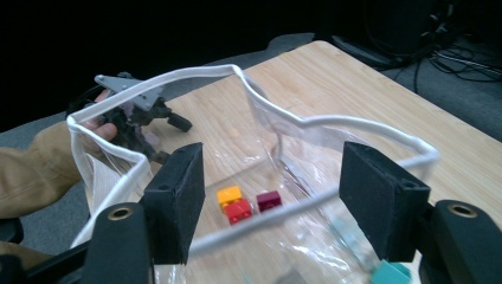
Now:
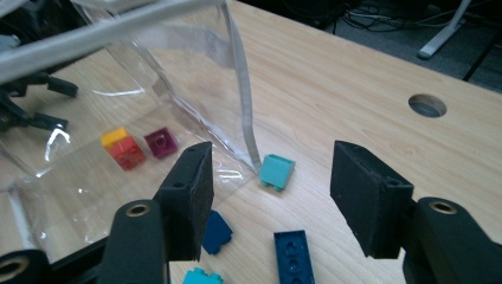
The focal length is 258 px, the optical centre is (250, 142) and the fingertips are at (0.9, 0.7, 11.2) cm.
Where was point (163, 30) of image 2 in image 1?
[322, 132]
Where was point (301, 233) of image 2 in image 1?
out of view
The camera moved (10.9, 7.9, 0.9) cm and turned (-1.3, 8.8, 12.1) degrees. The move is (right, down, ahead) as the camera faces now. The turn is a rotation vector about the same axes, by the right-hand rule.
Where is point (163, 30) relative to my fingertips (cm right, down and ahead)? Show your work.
Same point in image 1: (322, 132)
Lens distortion: small
Corrected for the turn = (322, 132) rotated by (1.3, -8.8, -12.1) degrees = (277, 116)
Shift in x = 277 - 163 = 114 px
Pixels from centre = 277 - 250 = 27 px
Depth = (focal length * move right - pixels from centre * move ahead) / shift = (258 * 10.9 - 27 * 0.9) / 114 = (2812.2 - 24.3) / 114 = 2787.9 / 114 = 24.5 cm
Right of the camera = (x - centre x) * depth / focal length = (163 - 250) * 24.5 / 258 = -8.3 cm
Down from the camera = (y - centre y) * depth / focal length = (30 - 142) * 24.5 / 258 = -10.6 cm
Offset = (right, down, depth) - fingertips = (-8.3, -10.6, 24.5) - (0.9, 0.7, 11.2) = (-9.2, -11.3, 13.3) cm
Between the fingers? no
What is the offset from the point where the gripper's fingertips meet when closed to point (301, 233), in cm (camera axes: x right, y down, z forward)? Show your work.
Same point in image 1: out of view, so can't triangulate
Depth by eye: about 25.8 cm
Right of the camera = (x - centre x) * depth / focal length = (301 - 250) * 25.8 / 258 = 5.1 cm
Down from the camera = (y - centre y) * depth / focal length = (233 - 142) * 25.8 / 258 = 9.1 cm
Offset = (right, down, depth) - fingertips = (5.1, 9.1, 25.8) - (0.9, 0.7, 11.2) = (4.2, 8.4, 14.6) cm
Between the fingers? no
